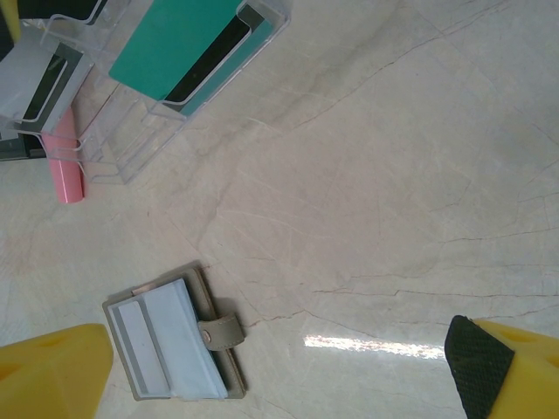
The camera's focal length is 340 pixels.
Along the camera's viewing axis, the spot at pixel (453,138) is 0.151 metres out.
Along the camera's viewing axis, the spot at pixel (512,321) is 0.150 metres out.
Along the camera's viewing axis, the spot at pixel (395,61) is 0.159 metres out.
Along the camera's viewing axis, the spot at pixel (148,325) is 0.300 metres out.
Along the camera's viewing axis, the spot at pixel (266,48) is 0.196 metres out.
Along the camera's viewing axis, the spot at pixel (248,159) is 0.218 metres out.
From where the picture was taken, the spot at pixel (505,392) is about 0.071 metres away.
